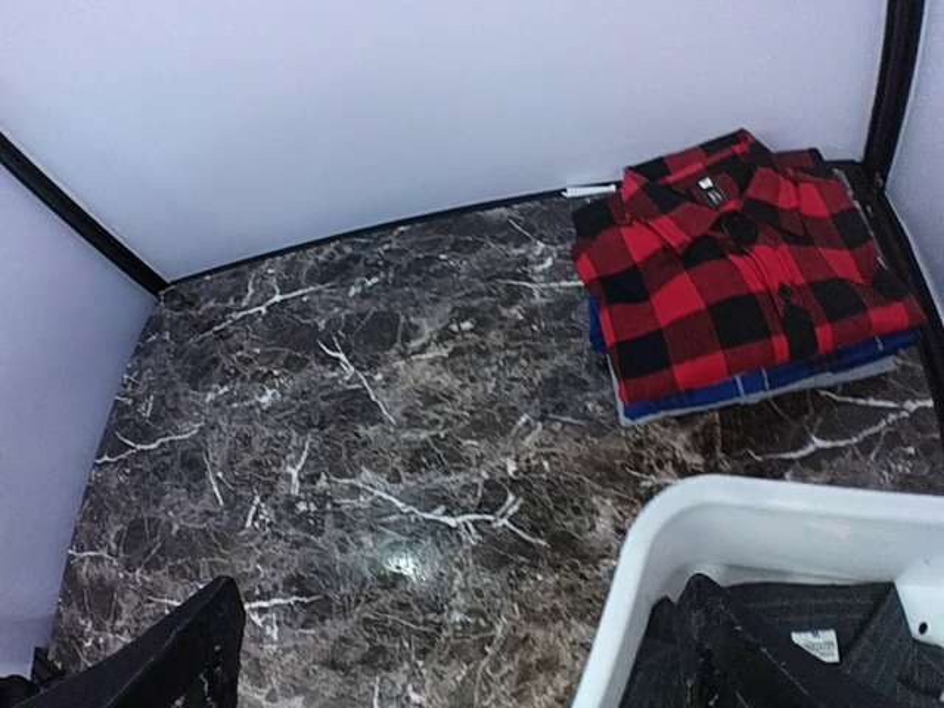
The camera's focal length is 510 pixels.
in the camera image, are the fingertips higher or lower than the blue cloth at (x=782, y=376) Lower.
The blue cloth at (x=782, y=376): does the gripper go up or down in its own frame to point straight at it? down
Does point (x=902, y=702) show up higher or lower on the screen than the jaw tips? Lower.
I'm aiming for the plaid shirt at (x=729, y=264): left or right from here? right
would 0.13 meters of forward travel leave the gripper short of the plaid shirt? Yep.
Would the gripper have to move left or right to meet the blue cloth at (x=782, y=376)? right
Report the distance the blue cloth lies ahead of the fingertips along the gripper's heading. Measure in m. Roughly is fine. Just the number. 0.23
